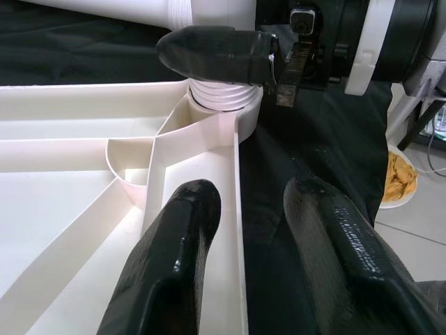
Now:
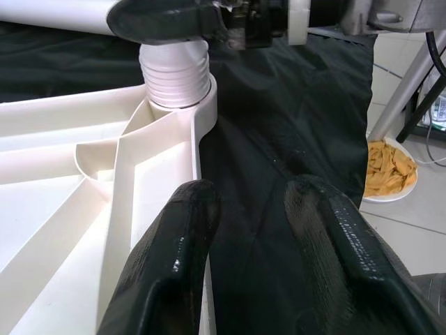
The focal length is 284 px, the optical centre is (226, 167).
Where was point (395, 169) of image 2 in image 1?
[395, 176]
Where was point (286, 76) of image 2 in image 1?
hidden
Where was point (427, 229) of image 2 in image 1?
[425, 238]
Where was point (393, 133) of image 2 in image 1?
[395, 141]
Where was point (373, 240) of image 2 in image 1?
on the gripper
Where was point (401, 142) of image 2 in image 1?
[402, 150]
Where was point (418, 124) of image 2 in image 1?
[420, 133]
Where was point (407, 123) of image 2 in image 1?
[409, 132]
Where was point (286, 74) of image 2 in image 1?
hidden
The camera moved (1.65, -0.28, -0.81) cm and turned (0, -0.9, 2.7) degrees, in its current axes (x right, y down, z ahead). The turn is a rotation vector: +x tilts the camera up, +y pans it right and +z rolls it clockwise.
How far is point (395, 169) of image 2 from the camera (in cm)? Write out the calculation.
Same point in image 1: (395, 176)
Lens distortion: small
With the camera's turn undone = (395, 176) rotated by (0, 0.9, -2.7) degrees = (401, 168)
Shift in x = 401 − 395 = 6 px, too small to triangulate
Depth by eye ≈ 88.2 cm
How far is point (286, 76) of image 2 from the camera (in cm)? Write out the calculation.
Same point in image 1: hidden, so can't triangulate
Depth by eye ≈ 29.9 cm
